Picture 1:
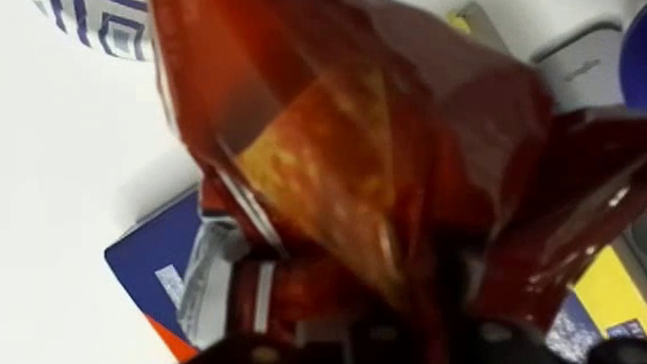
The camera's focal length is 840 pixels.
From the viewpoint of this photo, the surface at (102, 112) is 480 millimeters away.
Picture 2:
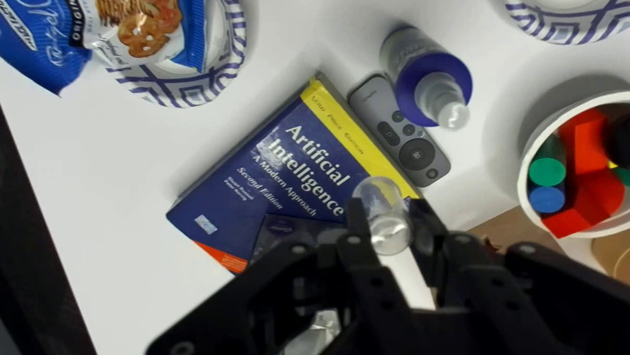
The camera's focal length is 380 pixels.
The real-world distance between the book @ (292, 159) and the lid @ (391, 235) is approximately 236 millimeters.
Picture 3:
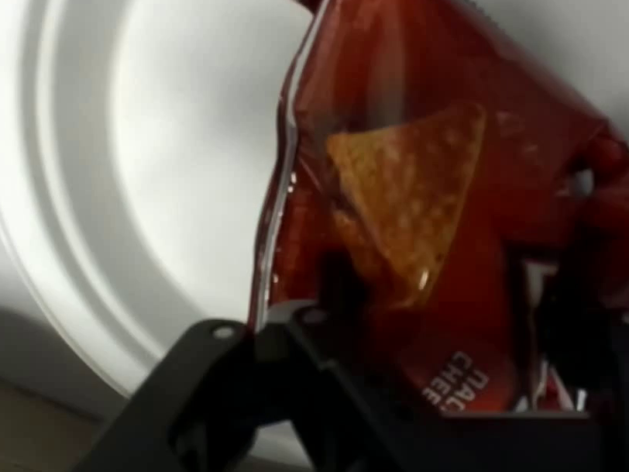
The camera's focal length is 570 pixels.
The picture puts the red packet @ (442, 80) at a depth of 131 millimeters.
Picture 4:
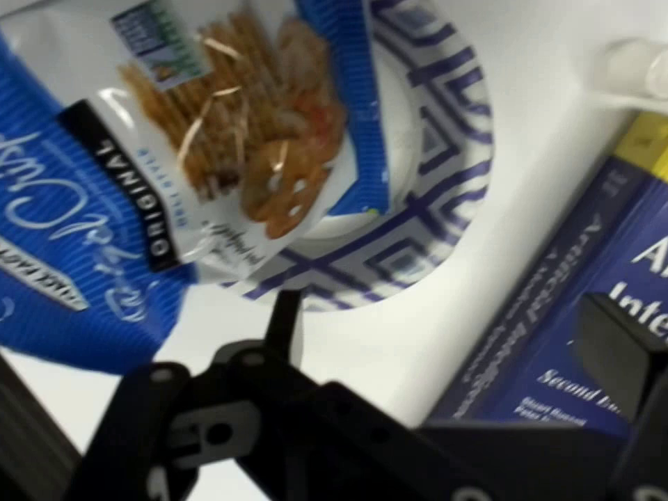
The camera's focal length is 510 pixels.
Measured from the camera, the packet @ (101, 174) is 170 millimeters away.
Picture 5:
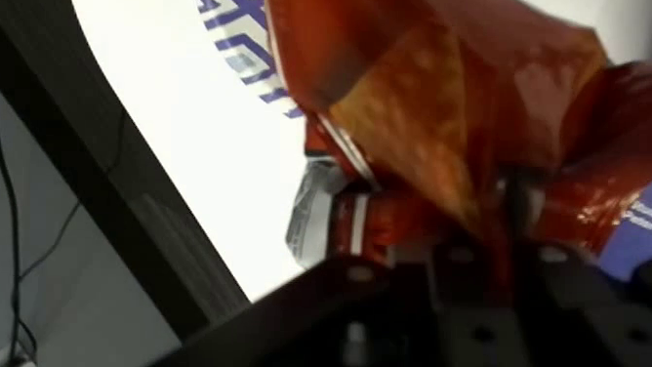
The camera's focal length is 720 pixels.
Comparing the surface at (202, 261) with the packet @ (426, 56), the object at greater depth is the surface at (202, 261).
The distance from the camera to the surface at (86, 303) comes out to 1537 millimeters.
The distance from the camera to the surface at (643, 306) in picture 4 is 219 millimeters.
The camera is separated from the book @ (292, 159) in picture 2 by 390 millimeters.
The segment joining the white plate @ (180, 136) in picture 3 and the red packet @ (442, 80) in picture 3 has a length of 81 millimeters.
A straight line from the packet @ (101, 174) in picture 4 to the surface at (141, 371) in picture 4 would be 89 millimeters long.
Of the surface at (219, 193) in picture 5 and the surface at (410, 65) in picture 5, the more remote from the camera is the surface at (219, 193) in picture 5.
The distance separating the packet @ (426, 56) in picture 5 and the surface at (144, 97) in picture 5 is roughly 316 millimeters.
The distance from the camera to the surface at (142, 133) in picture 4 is 165 millimeters.
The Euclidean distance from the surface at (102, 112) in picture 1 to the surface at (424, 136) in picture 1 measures 369 millimeters.
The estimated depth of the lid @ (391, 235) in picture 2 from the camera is 164 millimeters.
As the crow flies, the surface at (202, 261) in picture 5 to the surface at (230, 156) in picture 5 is 1335 millimeters.
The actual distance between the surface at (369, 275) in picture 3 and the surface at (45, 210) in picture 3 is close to 95 millimeters.
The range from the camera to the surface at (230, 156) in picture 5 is 422 millimeters.
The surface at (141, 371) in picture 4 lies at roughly 108 millimeters from the camera.
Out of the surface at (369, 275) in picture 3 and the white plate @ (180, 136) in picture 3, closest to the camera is the surface at (369, 275) in picture 3.
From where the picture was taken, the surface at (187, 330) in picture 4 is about 282 millimeters away.
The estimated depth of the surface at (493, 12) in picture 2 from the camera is 354 millimeters.
